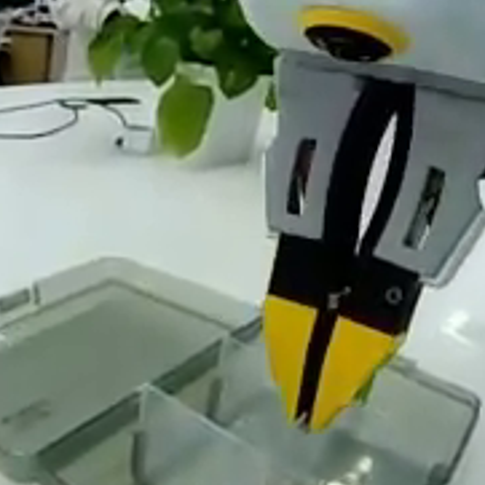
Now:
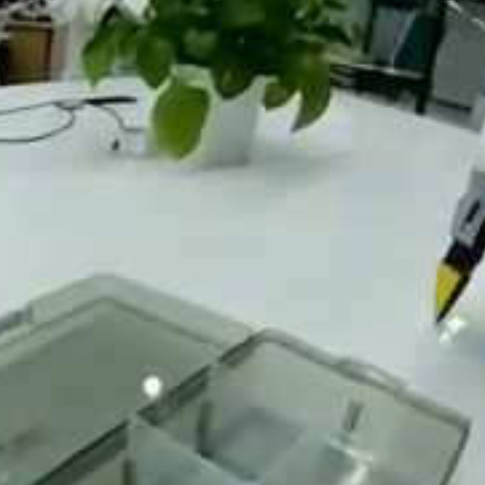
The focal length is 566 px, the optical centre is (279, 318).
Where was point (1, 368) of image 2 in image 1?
[9, 343]
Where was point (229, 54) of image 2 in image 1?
[233, 54]
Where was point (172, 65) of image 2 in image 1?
[177, 63]
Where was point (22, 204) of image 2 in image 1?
[28, 196]
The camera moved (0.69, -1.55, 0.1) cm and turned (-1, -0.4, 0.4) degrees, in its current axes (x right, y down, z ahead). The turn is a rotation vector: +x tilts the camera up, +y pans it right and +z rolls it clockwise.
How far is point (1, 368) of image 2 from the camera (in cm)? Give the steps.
In image 1: (9, 343)
Lens distortion: too large to triangulate
Estimated depth: about 25.2 cm
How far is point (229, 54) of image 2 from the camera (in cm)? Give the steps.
In image 1: (233, 54)
Lens distortion: too large to triangulate
Estimated depth: about 61.1 cm
